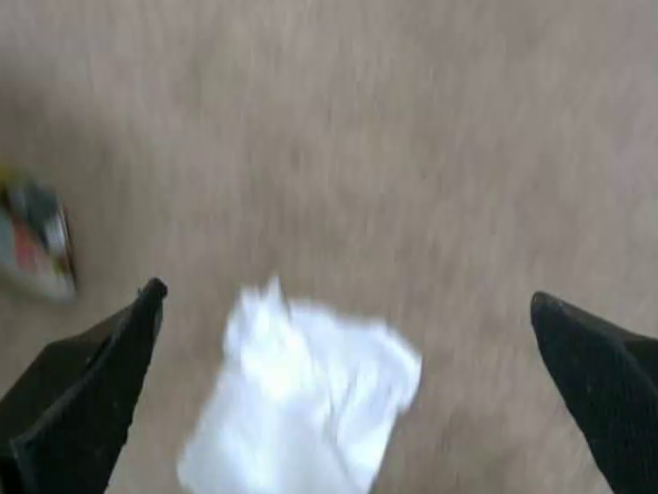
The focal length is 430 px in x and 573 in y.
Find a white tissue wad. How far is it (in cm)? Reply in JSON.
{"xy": [279, 463], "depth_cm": 22.8}
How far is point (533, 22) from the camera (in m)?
0.38
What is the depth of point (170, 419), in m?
0.24
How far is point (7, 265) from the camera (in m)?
0.26
